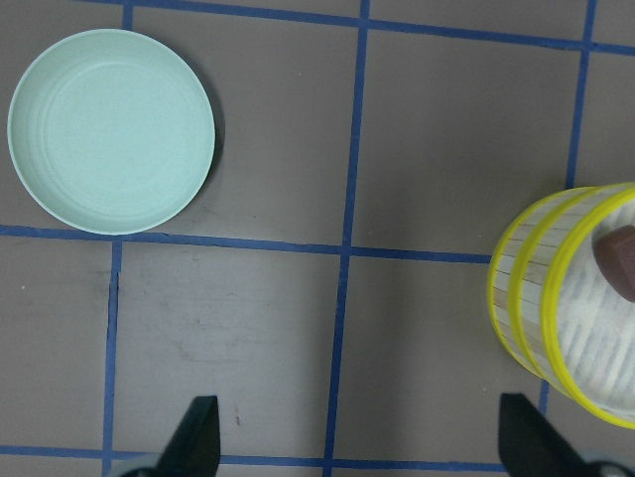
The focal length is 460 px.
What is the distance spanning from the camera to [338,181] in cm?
49.3

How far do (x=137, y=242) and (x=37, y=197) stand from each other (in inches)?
4.06

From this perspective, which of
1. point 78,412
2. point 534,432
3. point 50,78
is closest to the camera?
point 534,432

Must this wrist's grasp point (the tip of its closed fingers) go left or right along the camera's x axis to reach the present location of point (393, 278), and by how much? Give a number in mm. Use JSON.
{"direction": "right", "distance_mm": 67}

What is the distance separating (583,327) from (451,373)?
148mm

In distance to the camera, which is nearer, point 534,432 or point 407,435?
point 534,432

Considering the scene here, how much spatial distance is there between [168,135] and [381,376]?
1.135 ft

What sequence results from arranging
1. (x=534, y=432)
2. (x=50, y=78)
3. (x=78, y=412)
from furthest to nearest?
1. (x=78, y=412)
2. (x=50, y=78)
3. (x=534, y=432)

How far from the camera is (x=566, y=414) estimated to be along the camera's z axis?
52.8 cm

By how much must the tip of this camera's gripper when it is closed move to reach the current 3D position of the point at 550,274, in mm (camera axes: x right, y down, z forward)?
(182, -27, 230)

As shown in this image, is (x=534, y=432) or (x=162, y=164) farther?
(x=162, y=164)

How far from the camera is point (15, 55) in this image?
18.22 inches

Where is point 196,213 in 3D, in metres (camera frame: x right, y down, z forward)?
(-0.132, -0.026, 0.486)

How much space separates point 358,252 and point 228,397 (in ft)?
0.697

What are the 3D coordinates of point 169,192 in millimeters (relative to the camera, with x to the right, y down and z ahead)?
(-159, -47, 478)

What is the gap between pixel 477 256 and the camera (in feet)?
1.663

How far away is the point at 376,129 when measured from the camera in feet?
1.613

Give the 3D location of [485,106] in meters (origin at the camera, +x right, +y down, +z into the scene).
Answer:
(0.177, -0.142, 0.497)

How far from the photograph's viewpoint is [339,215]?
49.6 centimetres

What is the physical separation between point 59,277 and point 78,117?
0.168 metres

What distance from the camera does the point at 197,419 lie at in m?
0.128

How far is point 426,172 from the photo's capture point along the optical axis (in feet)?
1.634

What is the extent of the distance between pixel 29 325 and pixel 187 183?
22.7cm

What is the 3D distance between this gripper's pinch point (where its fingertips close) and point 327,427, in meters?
0.384

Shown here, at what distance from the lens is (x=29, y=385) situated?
0.489 meters

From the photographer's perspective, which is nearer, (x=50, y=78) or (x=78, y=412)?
(x=50, y=78)

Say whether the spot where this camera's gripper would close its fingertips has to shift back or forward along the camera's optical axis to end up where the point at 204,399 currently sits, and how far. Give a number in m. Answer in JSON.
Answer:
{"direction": "back", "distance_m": 0.019}
